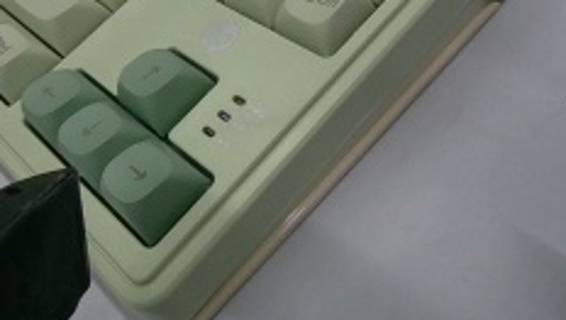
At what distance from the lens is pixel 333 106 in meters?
0.12

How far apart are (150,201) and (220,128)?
0.02 m

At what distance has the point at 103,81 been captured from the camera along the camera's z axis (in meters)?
0.14

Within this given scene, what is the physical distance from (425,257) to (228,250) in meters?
0.04

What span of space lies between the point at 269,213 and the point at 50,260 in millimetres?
52

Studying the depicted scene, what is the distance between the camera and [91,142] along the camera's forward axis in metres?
0.12

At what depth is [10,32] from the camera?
0.15 m

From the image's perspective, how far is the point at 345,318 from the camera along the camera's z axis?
11.5 centimetres

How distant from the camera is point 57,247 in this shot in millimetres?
80

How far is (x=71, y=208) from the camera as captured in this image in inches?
3.30

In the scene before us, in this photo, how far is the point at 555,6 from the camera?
0.15m

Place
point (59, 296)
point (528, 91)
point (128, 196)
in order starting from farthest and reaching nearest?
point (528, 91) → point (128, 196) → point (59, 296)

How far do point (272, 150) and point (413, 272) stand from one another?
41 mm

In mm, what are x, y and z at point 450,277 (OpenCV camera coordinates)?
(36, 25, 115)

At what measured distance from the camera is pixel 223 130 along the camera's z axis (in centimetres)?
11.8

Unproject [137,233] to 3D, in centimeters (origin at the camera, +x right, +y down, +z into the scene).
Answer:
(-3.0, 1.5, 11.1)

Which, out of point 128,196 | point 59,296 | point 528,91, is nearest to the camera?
point 59,296

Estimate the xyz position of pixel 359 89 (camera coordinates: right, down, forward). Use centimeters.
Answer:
(1.8, -1.6, 12.1)

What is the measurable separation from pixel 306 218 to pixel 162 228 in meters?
0.04

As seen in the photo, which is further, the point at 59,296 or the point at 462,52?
the point at 462,52

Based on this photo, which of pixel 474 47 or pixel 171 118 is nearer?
pixel 171 118

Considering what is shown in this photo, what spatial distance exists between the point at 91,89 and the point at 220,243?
0.05 metres

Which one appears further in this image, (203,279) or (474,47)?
(474,47)
